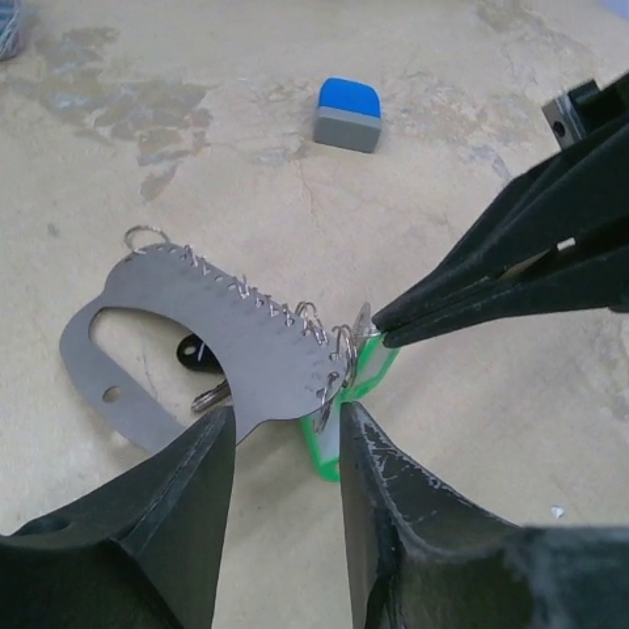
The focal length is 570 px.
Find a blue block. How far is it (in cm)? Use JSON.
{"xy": [345, 95], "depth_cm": 37.8}
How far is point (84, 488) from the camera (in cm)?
22.7
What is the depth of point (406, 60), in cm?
46.1
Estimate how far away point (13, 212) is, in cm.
29.5
